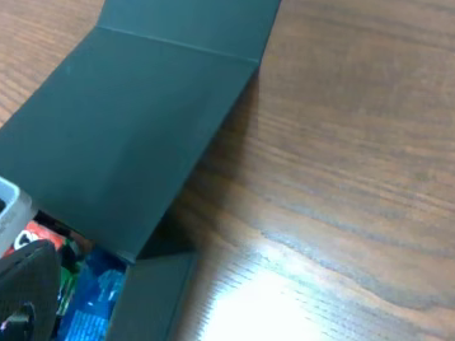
- How far forward must the end effector still travel before its fingertips draw even with the lid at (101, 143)? No need to be exact. Use a full sentence.
- The along-axis distance from the fingertips to the lid works out to 228 millimetres.
- In which direction and by how much should the end effector translate sideways to align with the lid? No need to be exact. Use a full sentence.
- The lateral shift required before the jaws line up with the lid is 128 millimetres left.
